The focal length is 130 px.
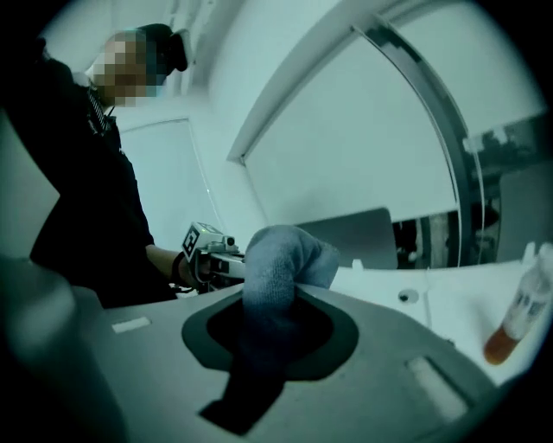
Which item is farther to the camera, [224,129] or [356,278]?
[224,129]

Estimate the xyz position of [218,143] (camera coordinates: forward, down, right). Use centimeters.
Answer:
(115.2, -78.1, -57.9)

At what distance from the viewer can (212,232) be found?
0.245 meters

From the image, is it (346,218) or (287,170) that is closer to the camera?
(346,218)

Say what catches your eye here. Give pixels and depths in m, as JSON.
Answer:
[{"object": "cloth", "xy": [280, 268], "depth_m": 0.092}]

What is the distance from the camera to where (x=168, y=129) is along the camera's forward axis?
0.907 meters

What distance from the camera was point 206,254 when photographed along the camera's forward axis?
0.203 meters

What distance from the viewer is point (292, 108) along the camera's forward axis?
0.626 metres

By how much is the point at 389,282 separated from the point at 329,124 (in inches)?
28.01

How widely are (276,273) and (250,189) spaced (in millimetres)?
1227

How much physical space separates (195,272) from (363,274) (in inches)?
22.09

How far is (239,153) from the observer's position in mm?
1160

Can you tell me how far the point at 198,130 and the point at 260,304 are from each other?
1.578m

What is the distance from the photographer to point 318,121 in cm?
55.4

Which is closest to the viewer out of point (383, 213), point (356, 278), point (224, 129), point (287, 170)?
point (383, 213)

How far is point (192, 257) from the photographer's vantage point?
0.208m

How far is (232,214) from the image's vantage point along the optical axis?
44.37 inches

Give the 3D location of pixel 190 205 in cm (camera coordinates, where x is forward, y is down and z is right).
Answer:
(98.5, -12.3, -71.5)
